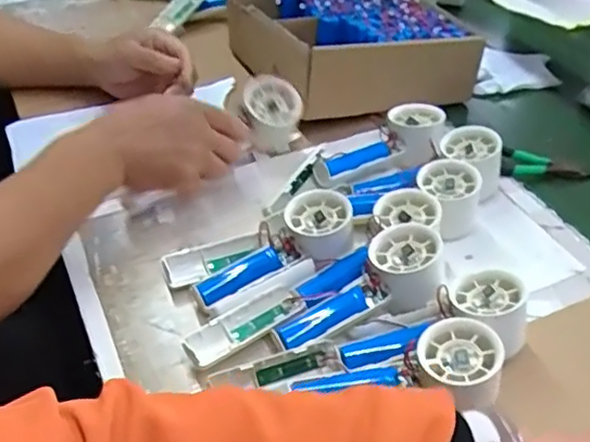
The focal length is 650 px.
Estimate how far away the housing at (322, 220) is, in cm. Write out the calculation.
Edge pixels: (318, 188), (318, 260)
True span ≈ 6.3 cm
Span in pixels = 260 - 188 = 72 px
Depth = focal length * true span / span in pixels = 650 * 6.3 / 72 = 56.9 cm
